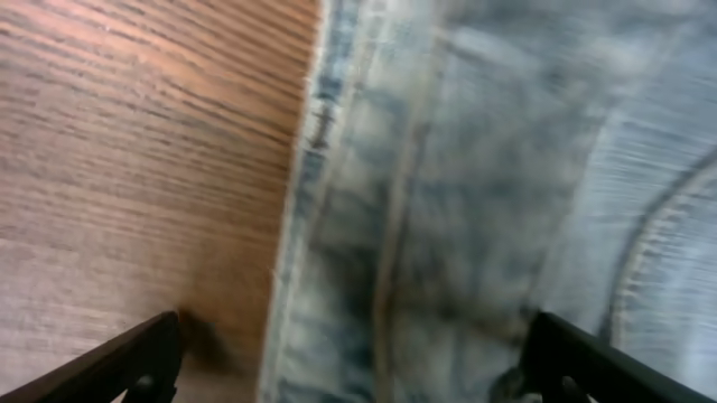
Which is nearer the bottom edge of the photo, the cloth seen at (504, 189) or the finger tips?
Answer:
the finger tips
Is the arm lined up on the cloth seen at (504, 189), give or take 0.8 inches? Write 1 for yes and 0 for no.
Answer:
0
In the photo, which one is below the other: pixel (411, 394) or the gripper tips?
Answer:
pixel (411, 394)
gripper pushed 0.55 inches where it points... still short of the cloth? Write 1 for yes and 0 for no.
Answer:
1
